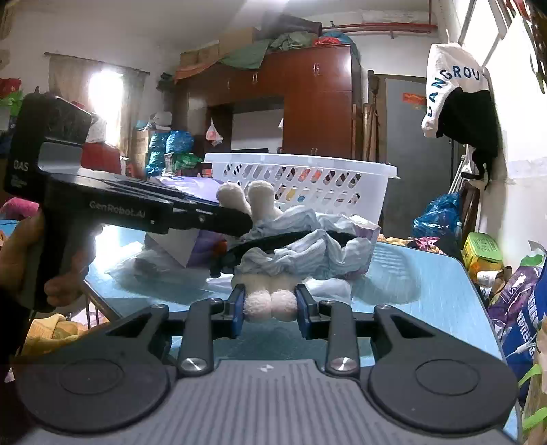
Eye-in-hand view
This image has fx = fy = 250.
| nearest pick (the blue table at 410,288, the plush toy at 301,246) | The plush toy |
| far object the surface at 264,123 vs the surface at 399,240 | The surface at 264,123 |
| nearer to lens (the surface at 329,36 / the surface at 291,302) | The surface at 291,302 |
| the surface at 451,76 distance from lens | 90 cm |
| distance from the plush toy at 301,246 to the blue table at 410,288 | 17 cm |
